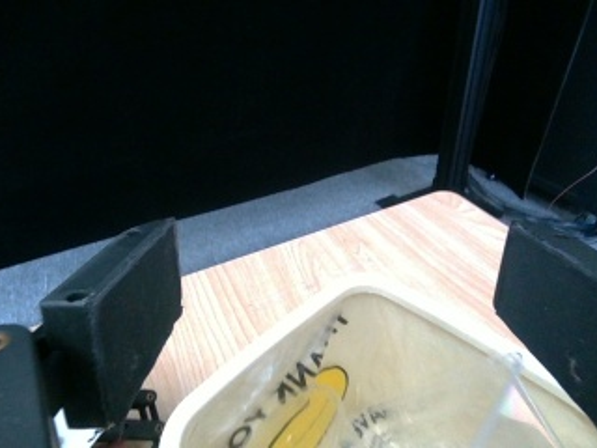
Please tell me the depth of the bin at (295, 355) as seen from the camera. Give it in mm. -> I'd say 237 mm.
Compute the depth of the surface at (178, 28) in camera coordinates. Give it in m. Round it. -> Its depth is about 1.01 m.
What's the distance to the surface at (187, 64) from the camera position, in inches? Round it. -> The depth is 42 in.
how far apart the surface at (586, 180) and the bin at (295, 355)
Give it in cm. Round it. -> I'd say 143 cm.
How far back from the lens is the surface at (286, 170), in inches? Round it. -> Estimated at 55 in.
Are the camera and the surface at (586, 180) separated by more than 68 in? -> nope
